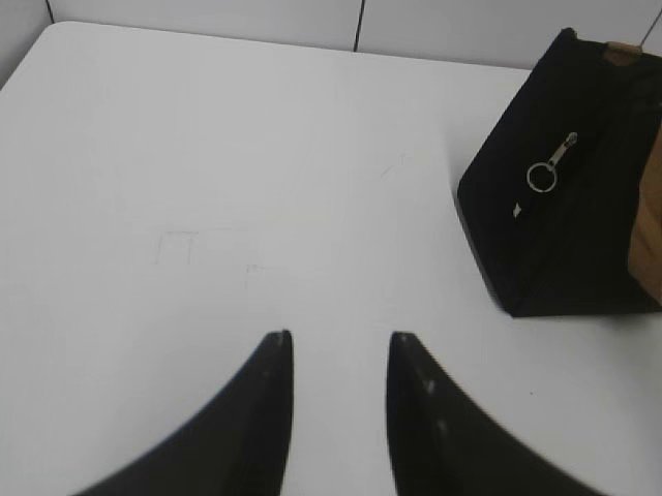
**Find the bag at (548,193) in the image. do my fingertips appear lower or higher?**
In the image, the fingertips appear lower than the bag at (548,193).

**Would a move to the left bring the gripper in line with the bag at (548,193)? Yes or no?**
No

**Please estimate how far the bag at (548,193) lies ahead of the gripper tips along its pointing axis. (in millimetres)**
The axial distance from the jaws to the bag at (548,193) is 260 millimetres.

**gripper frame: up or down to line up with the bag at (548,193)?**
To aim directly at the bag at (548,193), the end effector must shift, in its own frame, down.

